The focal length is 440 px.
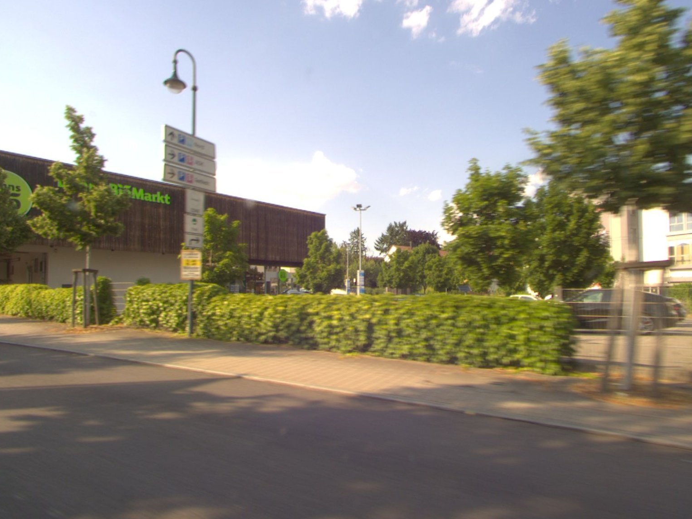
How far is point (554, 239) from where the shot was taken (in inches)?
780

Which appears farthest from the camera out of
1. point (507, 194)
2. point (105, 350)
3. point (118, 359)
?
point (507, 194)

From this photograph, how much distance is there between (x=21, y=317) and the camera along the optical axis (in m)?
15.3

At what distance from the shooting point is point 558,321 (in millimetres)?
6948

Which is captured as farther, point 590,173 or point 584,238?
point 584,238

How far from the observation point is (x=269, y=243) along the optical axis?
144 ft

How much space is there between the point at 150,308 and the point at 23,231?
598 inches

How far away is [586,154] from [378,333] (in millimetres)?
4408

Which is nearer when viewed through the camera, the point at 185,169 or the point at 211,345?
the point at 211,345

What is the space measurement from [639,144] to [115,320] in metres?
13.2

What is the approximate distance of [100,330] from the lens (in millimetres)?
11871

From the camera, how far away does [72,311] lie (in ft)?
44.1

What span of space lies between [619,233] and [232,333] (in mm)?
57798

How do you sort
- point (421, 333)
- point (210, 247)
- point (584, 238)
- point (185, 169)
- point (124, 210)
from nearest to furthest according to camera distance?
point (421, 333)
point (185, 169)
point (124, 210)
point (584, 238)
point (210, 247)

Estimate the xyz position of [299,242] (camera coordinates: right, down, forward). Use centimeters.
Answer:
(-486, -170, 4714)

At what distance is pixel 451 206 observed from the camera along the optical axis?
15.5 metres

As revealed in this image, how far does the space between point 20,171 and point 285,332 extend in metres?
28.1

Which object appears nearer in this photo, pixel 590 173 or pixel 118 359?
pixel 590 173

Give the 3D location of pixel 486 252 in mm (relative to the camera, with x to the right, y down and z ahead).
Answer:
(4729, -222, 14868)

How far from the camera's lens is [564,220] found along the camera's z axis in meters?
20.1

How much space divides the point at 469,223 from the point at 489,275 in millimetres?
1851

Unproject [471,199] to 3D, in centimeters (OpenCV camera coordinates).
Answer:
(427, -194, 1507)

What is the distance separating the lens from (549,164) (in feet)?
19.6
